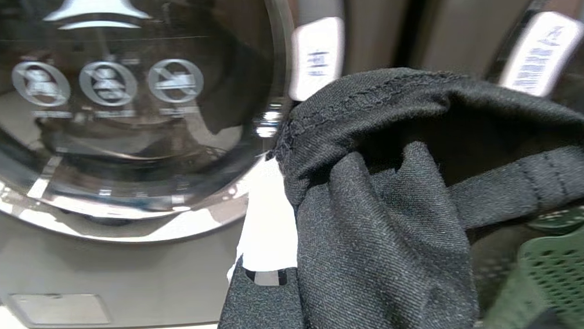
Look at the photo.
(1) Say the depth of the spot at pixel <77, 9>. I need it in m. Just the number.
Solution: 0.362
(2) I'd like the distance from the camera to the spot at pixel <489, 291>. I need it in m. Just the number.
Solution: 0.723
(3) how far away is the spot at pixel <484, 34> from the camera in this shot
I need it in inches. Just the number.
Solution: 16.7
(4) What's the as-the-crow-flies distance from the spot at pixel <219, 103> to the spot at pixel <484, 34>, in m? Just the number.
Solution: 0.302
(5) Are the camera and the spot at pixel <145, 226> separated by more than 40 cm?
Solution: yes
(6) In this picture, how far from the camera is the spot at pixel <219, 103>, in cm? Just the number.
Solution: 45.6
